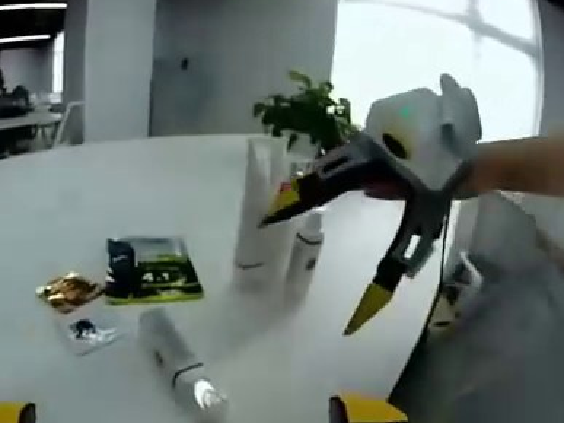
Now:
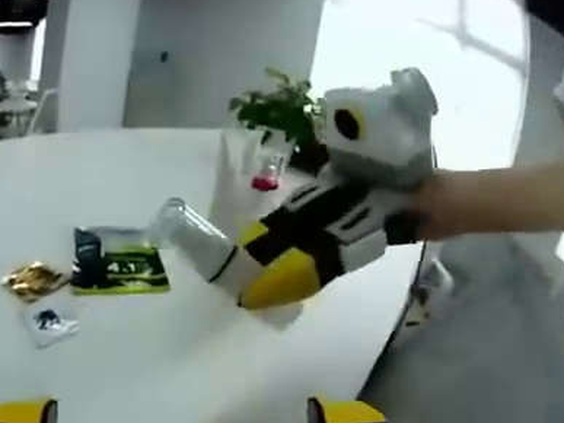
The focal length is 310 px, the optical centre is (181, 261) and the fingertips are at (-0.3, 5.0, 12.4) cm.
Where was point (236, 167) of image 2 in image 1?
[265, 173]
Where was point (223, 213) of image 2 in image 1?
[253, 220]
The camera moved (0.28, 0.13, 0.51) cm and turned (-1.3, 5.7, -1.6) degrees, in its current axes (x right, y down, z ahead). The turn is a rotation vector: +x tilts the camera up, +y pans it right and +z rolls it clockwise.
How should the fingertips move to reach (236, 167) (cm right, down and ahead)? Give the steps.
Same point in image 1: (265, 173)
Lens distortion: small
With the camera's turn undone = (265, 173) rotated by (1.3, -5.7, 1.6) degrees = (236, 169)
Shift in y = 169 - 167 = 2 px, too small to triangulate
Estimated depth ≈ 31.3 cm
Right of the camera ≈ 5.8 cm
Down from the camera ≈ -10.0 cm
From the fingertips = (right, down, depth) - fingertips = (5.8, -10.0, 31.3) - (-0.3, 5.0, 12.4) = (6.1, -15.0, 18.9) cm
Between the fingers? no
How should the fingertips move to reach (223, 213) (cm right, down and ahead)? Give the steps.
Same point in image 1: (253, 220)
Lens distortion: small
With the camera's turn undone = (253, 220) rotated by (1.3, -5.7, 1.6) degrees = (222, 215)
Shift in y = 215 - 213 = 2 px, too small to triangulate
Estimated depth ≈ 34.1 cm
Right of the camera = (x - centre x) · depth / focal length = (223 - 181) · 34.1 / 310 = 4.6 cm
Down from the camera = (y - centre y) · depth / focal length = (213 - 261) · 34.1 / 310 = -5.3 cm
From the fingertips = (right, down, depth) - fingertips = (4.6, -5.3, 34.1) - (-0.3, 5.0, 12.4) = (4.9, -10.3, 21.7) cm
Between the fingers? no
